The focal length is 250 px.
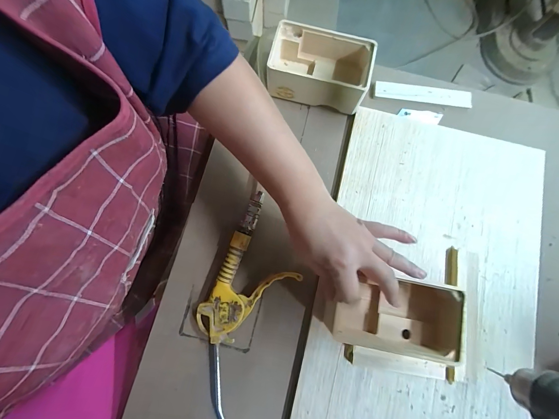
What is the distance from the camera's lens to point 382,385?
11.19 inches

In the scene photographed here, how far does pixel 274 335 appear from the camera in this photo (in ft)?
0.984

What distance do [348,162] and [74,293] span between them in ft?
1.003

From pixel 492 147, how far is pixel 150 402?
0.523 meters

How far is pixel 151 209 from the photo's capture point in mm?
227

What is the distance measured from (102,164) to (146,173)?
0.134 feet

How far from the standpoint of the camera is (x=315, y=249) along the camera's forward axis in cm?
23.3

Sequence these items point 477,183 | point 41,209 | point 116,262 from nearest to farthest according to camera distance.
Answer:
point 41,209, point 116,262, point 477,183

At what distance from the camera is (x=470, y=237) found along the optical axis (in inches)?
12.56

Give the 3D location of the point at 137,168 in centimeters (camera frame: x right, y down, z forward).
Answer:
(-10.2, -2.9, 18.1)

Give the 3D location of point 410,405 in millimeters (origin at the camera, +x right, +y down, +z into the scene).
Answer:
(147, 219, 283)

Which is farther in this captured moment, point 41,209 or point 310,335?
point 310,335

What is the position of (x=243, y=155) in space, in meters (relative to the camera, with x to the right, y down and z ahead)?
(-0.035, -0.052, 0.245)

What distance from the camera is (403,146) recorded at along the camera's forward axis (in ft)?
1.110

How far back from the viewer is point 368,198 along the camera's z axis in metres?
0.327

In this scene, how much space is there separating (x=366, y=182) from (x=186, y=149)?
0.850ft

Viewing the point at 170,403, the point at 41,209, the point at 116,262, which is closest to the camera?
the point at 41,209

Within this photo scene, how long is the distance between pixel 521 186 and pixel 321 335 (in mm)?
322

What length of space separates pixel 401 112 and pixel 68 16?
363 mm

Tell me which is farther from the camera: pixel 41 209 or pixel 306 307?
pixel 306 307

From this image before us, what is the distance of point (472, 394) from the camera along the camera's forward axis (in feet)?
0.934

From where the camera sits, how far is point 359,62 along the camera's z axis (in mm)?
344
